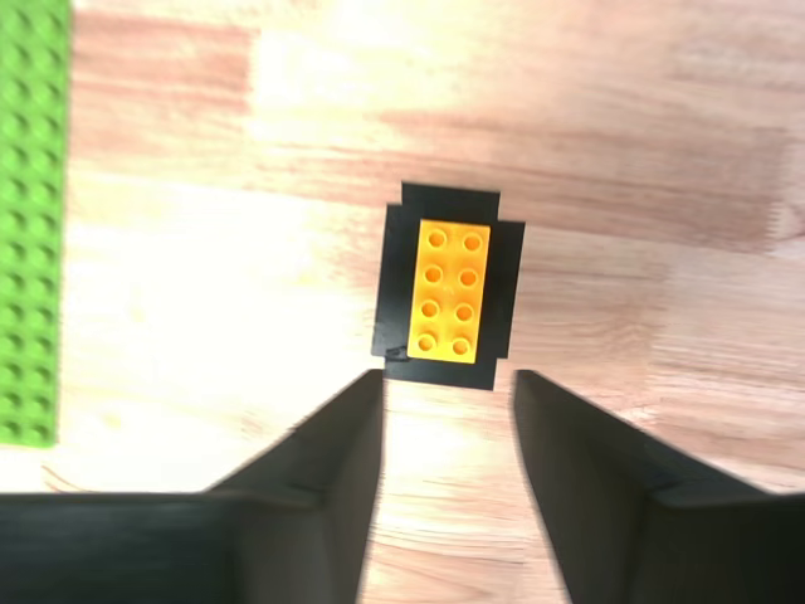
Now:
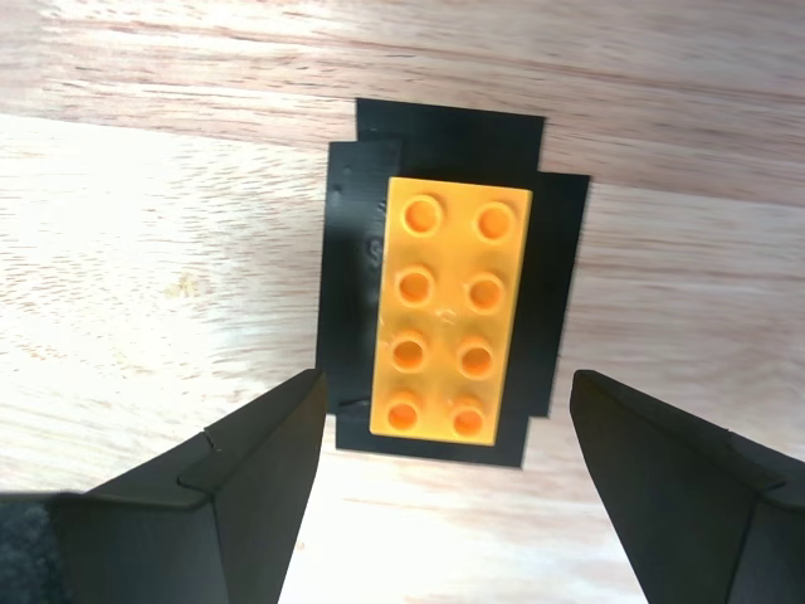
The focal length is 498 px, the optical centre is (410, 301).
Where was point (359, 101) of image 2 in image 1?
[403, 183]
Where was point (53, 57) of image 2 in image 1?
[246, 160]
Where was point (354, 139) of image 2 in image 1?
[400, 202]
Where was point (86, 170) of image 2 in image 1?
[255, 217]
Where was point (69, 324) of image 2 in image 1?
[235, 302]
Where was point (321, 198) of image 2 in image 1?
[381, 233]
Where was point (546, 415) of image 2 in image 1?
[506, 357]
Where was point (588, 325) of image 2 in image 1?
[527, 303]
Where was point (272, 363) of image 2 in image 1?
[351, 323]
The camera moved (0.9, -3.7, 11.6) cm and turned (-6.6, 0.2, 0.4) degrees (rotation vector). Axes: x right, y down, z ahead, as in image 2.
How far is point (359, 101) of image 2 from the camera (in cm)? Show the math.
In image 1: (403, 183)
Lens distortion: small
With the camera's turn undone = (403, 183) rotated by (6.6, -0.2, -0.4) degrees = (400, 120)
Parallax in x = 400 - 359 = 41 px
Pixels from centre = 400 - 410 = -10 px
Depth = (focal length · move right - pixels from centre · move ahead) / parallax = (498 · 0.9 - (-10) · 11.6) / 41 = (448.2 - (-116)) / 41 = 564.2 / 41 = 13.8 cm
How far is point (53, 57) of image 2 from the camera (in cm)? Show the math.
In image 1: (246, 160)
Lens distortion: small
With the camera's turn undone = (246, 160) rotated by (6.6, -0.2, -0.4) degrees = (236, 97)
Parallax in x = 236 - 53 = 183 px
Pixels from centre = 236 - 410 = -174 px
Depth = (focal length · move right - pixels from centre · move ahead) / parallax = (498 · 0.9 - (-174) · 11.6) / 183 = (448.2 - (-2018.4)) / 183 = 2466.6 / 183 = 13.5 cm
